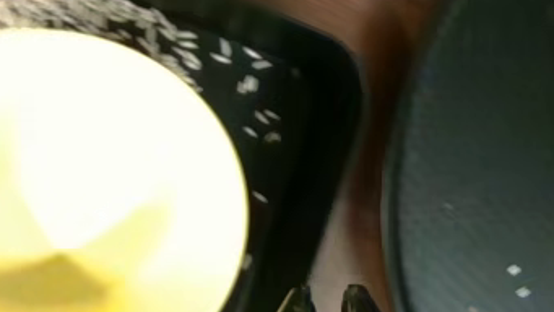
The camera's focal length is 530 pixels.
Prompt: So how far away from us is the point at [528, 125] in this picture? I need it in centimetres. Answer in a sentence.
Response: It's about 26.2 cm away.

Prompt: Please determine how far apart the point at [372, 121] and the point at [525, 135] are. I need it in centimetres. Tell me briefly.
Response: About 8.7 cm.

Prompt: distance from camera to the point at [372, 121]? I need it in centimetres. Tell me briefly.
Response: 24.2 cm, roughly.

